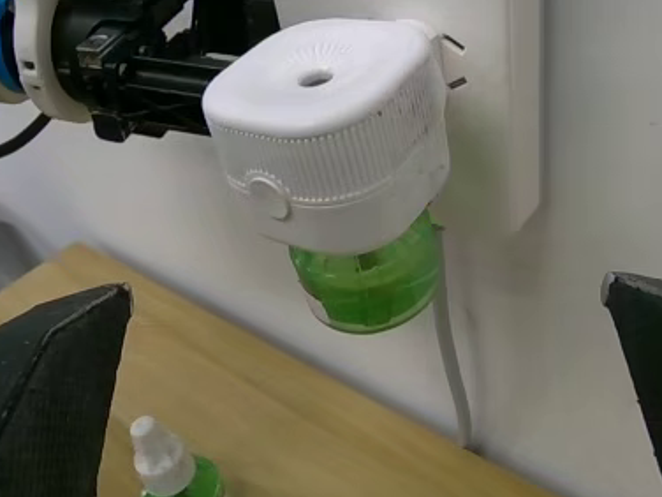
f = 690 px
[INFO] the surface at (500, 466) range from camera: 0.398 m.
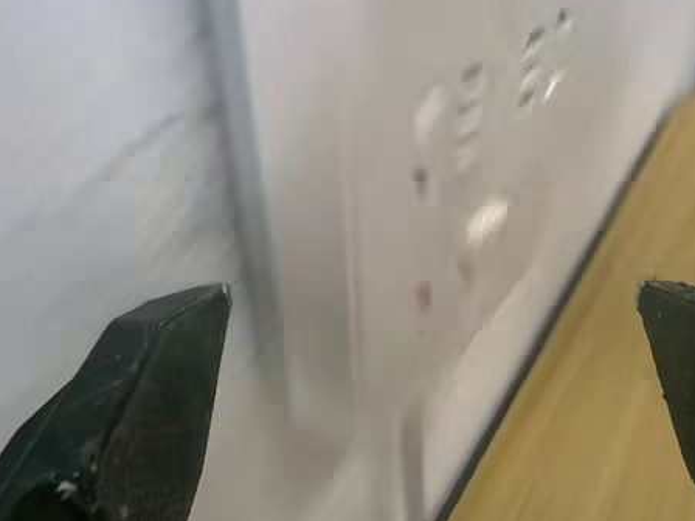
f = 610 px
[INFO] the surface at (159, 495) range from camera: 0.074 m.
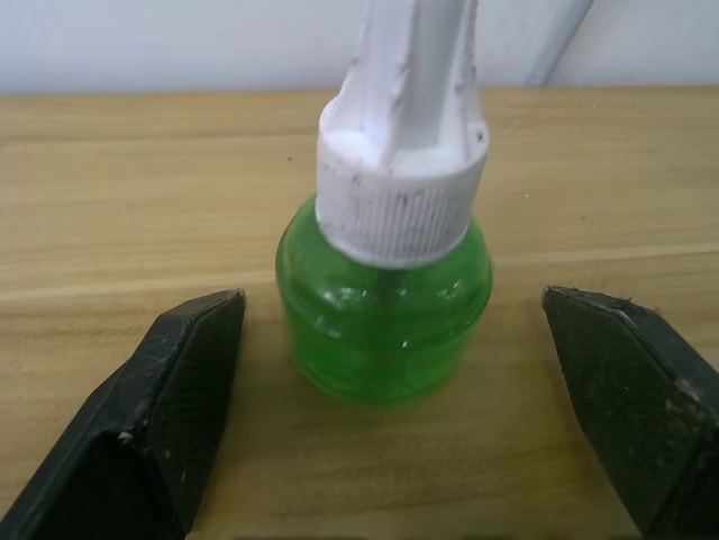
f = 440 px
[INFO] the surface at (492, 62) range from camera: 0.208 m.
